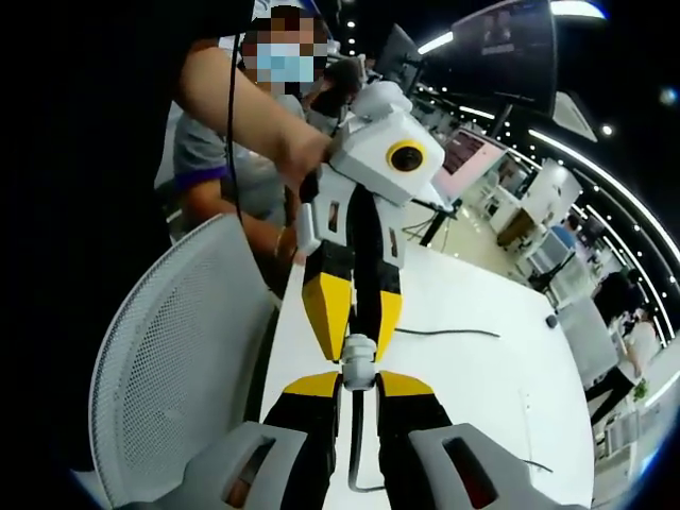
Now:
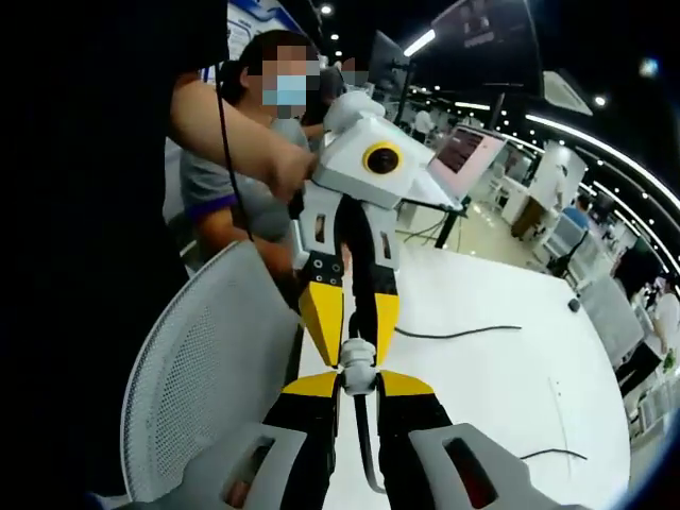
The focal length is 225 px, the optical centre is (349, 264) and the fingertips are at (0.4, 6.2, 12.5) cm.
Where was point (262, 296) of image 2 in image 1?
[243, 274]
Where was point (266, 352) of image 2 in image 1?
[241, 331]
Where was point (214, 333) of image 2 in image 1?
[190, 306]
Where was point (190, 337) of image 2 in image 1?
[165, 308]
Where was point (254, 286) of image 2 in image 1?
[235, 262]
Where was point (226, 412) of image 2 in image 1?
[198, 389]
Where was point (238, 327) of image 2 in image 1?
[215, 303]
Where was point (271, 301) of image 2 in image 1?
[251, 280]
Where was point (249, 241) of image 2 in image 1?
[234, 215]
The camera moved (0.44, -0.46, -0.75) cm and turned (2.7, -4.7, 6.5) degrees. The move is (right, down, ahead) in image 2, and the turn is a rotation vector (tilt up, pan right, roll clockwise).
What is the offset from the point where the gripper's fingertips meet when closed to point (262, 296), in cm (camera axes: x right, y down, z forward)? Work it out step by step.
In image 1: (243, 274)
Lens distortion: small
Corrected for the turn = (243, 274) rotated by (-2.7, 4.7, -6.5) degrees = (267, 295)
Shift in x = 267 - 262 = 5 px, too small to triangulate
Depth by eye ≈ 31.3 cm
Right of the camera ≈ -12.8 cm
Down from the camera ≈ 4.8 cm
Offset = (right, down, depth) - fingertips = (-12.8, 4.8, 31.3) - (0.4, 6.2, 12.5) = (-13.2, -1.4, 18.8) cm
Would closing now pinch that exact spot? no
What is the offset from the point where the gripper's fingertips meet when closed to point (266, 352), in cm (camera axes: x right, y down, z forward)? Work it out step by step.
In image 1: (241, 331)
Lens distortion: too large to triangulate
Depth by eye ≈ 30.1 cm
Right of the camera ≈ -12.5 cm
Down from the camera ≈ 13.1 cm
Offset = (right, down, depth) - fingertips = (-12.5, 13.1, 30.1) - (0.4, 6.2, 12.5) = (-12.9, 6.9, 17.6) cm
Would closing now pinch that exact spot? no
